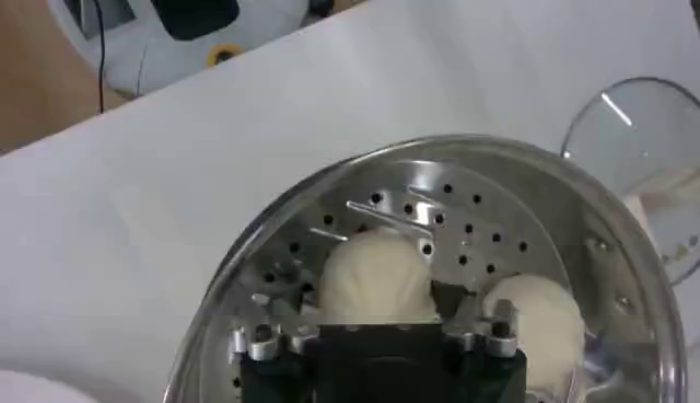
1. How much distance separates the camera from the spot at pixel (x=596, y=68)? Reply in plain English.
Depth: 465 millimeters.
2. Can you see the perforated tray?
yep
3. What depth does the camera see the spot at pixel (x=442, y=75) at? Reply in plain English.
It's 413 millimeters away.
